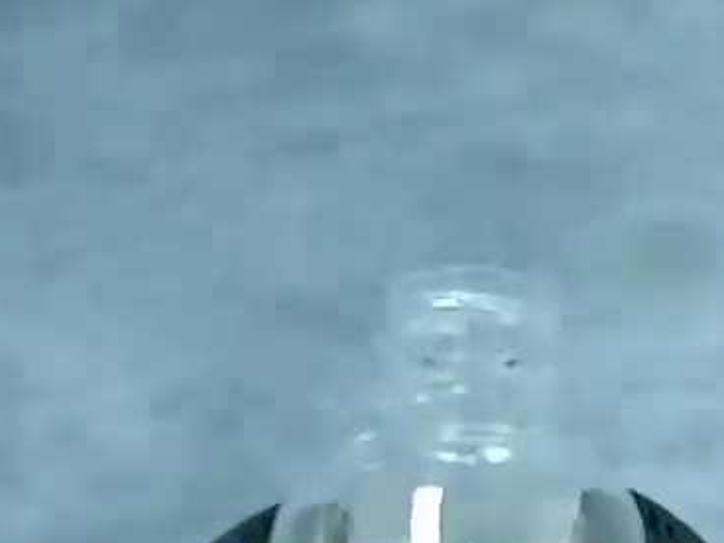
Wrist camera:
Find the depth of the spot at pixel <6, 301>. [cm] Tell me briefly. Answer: The spot at pixel <6, 301> has a depth from the camera of 13.8 centimeters.
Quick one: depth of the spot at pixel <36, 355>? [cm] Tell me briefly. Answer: Relative to the camera, the spot at pixel <36, 355> sits at a depth of 14.0 centimeters.
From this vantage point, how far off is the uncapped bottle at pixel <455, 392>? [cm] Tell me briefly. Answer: Along the camera's viewing axis, the uncapped bottle at pixel <455, 392> is 12.5 centimeters out.
